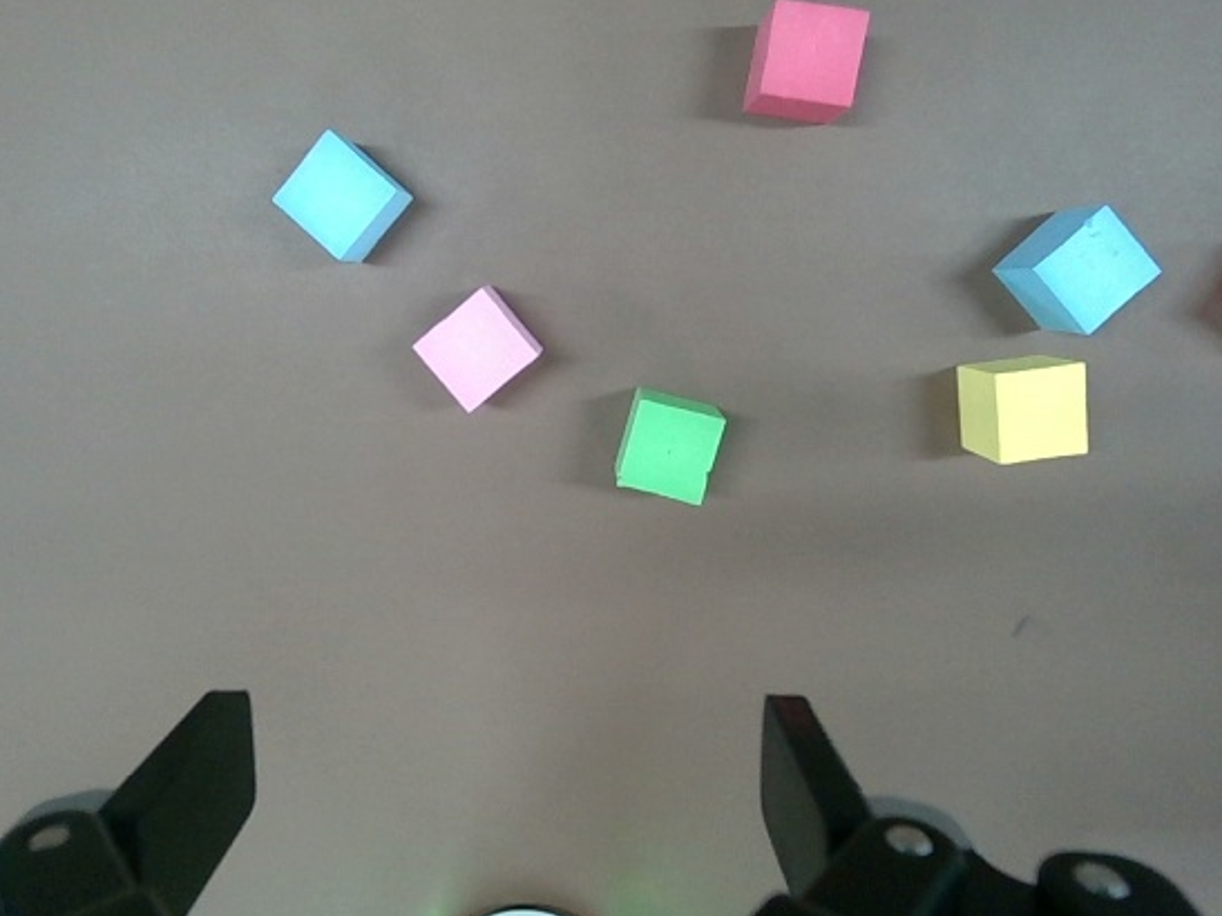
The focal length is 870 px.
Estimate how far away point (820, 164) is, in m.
0.613
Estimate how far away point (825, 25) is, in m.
0.541
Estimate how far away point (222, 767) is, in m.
0.139
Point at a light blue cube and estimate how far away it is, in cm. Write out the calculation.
Location: (1082, 264)
Endpoints: (1040, 226), (1114, 312)
Size in pixels = sqrt((1114 - 1040)**2 + (312 - 226)**2) = 113 px
Actual size ~ 7.7 cm
Distance = focal length * actual size / size in pixels = 870 * 7.7 / 113 = 59.3 cm
